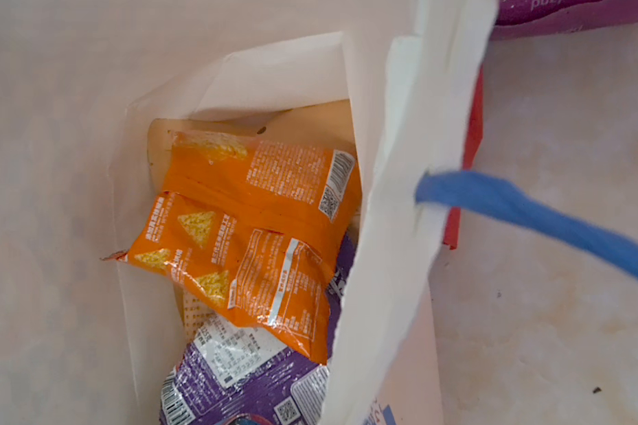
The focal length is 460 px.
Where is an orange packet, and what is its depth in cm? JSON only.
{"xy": [256, 207], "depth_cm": 26.7}
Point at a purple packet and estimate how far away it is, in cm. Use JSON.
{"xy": [246, 389], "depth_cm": 27.5}
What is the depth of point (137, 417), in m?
0.286
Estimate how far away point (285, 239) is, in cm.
26.1
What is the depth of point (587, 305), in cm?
30.6
